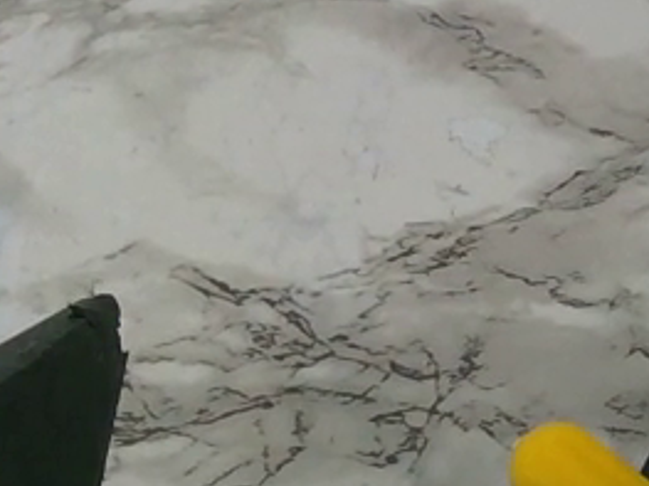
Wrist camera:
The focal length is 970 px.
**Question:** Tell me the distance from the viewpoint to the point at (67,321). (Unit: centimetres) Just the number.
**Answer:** 13.9

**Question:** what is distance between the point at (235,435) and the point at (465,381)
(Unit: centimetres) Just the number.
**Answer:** 5.3

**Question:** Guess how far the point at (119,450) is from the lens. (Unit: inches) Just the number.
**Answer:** 8.9

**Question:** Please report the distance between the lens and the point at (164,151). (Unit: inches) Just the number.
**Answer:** 10.5

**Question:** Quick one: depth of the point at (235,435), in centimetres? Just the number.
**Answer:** 22.4

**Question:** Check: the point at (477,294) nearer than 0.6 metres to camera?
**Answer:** Yes

